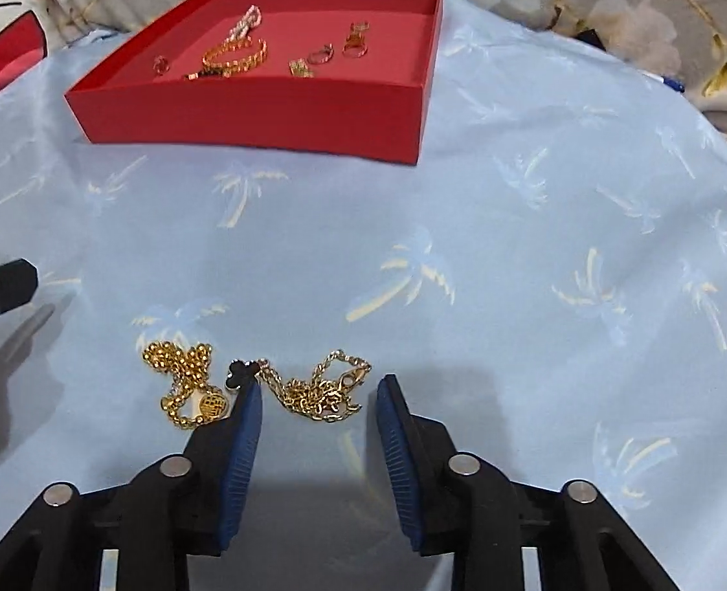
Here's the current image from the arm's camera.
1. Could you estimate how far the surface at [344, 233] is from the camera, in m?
About 0.18 m.
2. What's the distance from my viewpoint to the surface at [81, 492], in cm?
About 10 cm.
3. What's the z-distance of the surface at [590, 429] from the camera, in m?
About 0.12 m.
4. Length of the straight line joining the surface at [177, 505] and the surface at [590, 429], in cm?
About 13 cm.
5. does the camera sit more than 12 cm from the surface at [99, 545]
No.
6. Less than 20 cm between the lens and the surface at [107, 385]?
Yes.
